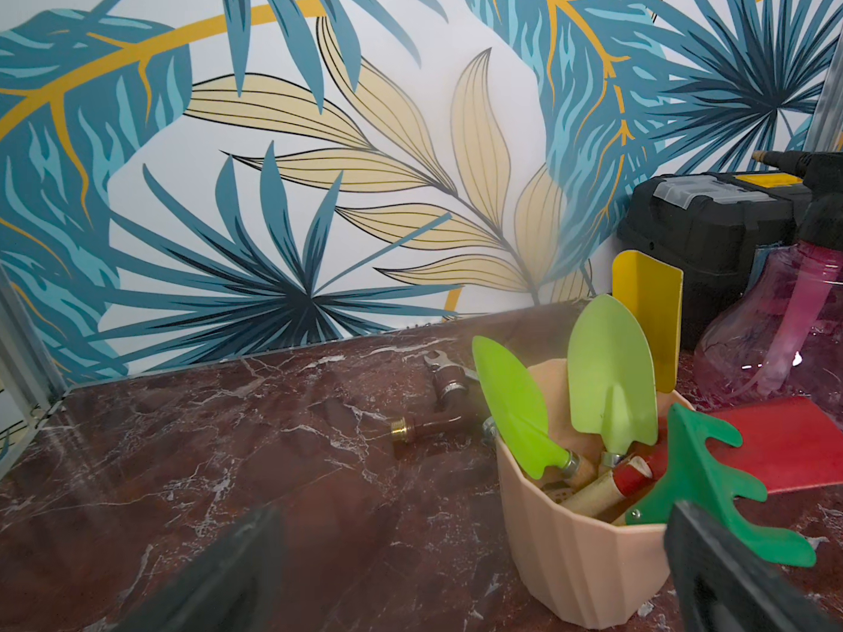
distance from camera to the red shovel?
about 220 millimetres
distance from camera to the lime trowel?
about 298 millimetres
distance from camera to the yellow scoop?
about 280 millimetres
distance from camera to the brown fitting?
about 400 millimetres
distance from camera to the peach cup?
about 220 millimetres
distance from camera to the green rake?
about 190 millimetres
